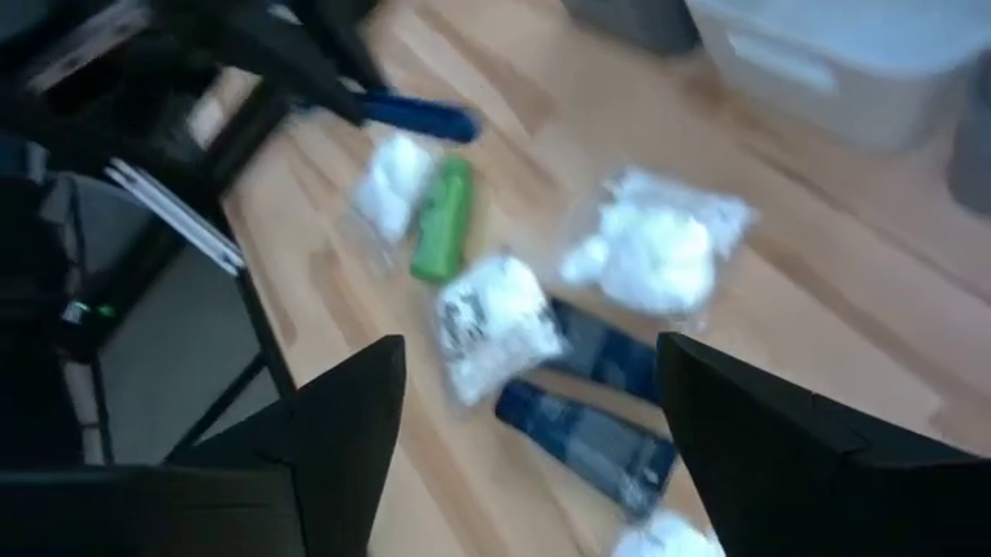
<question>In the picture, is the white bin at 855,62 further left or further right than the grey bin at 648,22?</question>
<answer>right</answer>
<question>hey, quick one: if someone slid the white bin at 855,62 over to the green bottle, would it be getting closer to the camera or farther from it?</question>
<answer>farther</answer>
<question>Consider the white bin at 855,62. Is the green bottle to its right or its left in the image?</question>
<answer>left</answer>
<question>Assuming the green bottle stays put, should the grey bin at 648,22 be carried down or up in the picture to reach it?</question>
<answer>down</answer>
